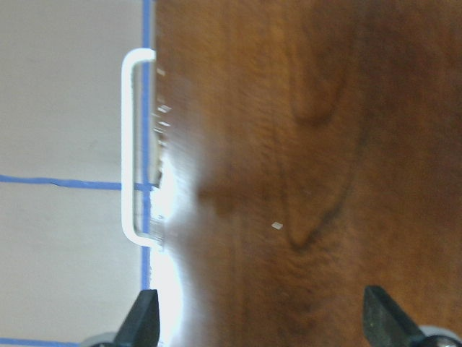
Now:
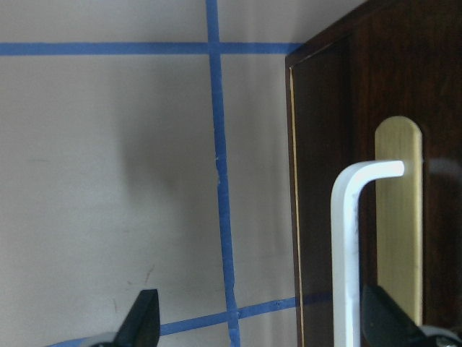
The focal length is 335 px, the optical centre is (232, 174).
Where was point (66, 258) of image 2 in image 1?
[43, 125]
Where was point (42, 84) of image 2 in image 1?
[40, 14]
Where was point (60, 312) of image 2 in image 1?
[37, 159]
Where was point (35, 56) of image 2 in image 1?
out of view
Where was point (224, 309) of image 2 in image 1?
[140, 182]
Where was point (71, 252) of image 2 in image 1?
[47, 122]
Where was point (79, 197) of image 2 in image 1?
[54, 88]
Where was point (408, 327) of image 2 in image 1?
on the gripper
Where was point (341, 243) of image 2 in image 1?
[128, 95]
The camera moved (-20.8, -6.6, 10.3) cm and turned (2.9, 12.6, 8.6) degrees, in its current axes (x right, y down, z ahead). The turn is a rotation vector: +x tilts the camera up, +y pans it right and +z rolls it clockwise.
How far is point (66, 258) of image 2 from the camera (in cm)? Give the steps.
Same point in image 1: (43, 125)
Lens distortion: small
With the camera's turn undone = (43, 125) rotated by (-2.9, -12.6, -8.6) degrees = (-74, 175)
Disparity in x = -74 - 66 = -140 px
Pixels from centre = -74 - 232 = -306 px
Depth = (focal length * move right - pixels from centre * move ahead) / disparity = (335 * (-20.8) - (-306) * 10.3) / (-140) = (-6968 - (-3151.8)) / (-140) = -3816.2 / (-140) = 27.3 cm
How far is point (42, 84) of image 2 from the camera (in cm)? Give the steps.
Same point in image 1: (40, 14)
Lens distortion: small
With the camera's turn undone = (40, 14) rotated by (-2.9, -12.6, -8.6) degrees = (-94, 49)
Disparity in x = -94 - 42 = -136 px
Pixels from centre = -94 - 232 = -326 px
Depth = (focal length * move right - pixels from centre * move ahead) / disparity = (335 * (-20.8) - (-326) * 10.3) / (-136) = (-6968 - (-3357.8)) / (-136) = -3610.2 / (-136) = 26.5 cm
